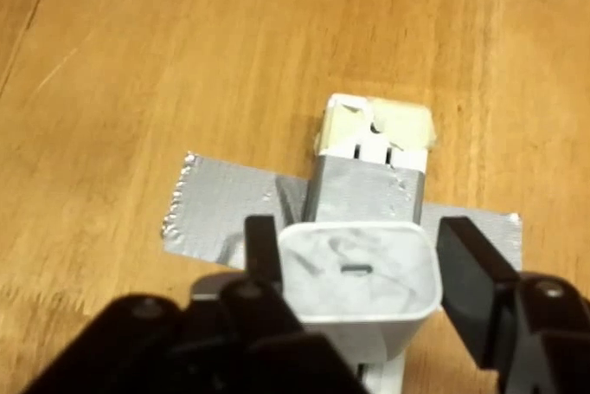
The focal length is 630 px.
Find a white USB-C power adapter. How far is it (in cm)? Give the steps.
Pixel: (365, 293)
Endpoints: (356, 221), (362, 363)
Size in the image = √((362 − 356)² + (363 − 221)²) = 142 px
True size ≈ 3.9 cm
Distance = focal length × true size ÷ size in the image = 630 × 3.9 ÷ 142 = 17.3 cm
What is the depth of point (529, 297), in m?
0.13
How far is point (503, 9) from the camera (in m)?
0.31
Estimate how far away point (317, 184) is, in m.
0.25
